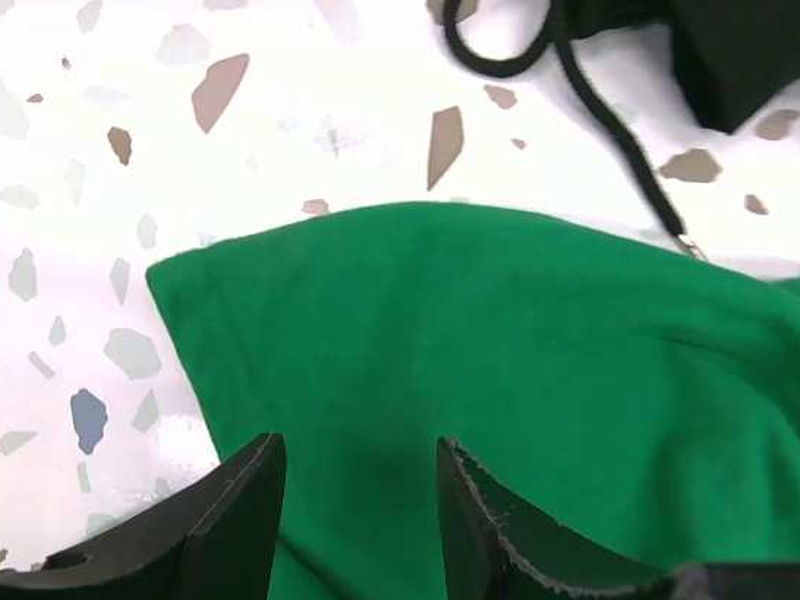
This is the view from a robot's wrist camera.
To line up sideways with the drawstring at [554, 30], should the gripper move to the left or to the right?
right
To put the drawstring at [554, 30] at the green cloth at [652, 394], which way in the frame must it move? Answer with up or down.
down
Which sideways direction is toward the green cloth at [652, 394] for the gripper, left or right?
right
